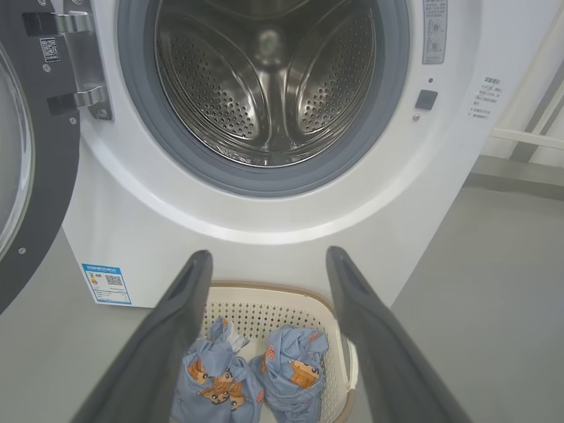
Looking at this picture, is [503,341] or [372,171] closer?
[372,171]

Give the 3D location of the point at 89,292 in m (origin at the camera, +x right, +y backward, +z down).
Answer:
(-0.391, -0.573, 0.166)

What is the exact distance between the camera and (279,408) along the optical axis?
0.427 metres

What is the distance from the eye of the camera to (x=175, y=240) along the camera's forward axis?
441 mm

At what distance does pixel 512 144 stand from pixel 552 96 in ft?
0.906

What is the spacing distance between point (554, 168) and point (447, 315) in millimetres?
1226

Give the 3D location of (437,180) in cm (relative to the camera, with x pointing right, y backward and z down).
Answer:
(21.1, -39.1, -4.1)

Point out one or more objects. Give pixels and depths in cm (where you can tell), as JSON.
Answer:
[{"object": "clothes", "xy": [257, 368], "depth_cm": 46.5}, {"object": "steel drum", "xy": [265, 88]}]

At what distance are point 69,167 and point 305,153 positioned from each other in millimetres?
290

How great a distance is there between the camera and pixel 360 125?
366 mm

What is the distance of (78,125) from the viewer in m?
0.301

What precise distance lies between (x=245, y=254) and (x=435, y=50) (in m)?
0.369

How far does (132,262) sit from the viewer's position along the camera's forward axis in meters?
0.467

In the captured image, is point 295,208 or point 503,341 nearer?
point 295,208

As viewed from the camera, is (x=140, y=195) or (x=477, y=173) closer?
(x=140, y=195)

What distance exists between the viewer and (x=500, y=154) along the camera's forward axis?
54.10 inches

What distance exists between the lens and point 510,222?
39.93 inches

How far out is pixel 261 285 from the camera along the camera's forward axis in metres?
0.492
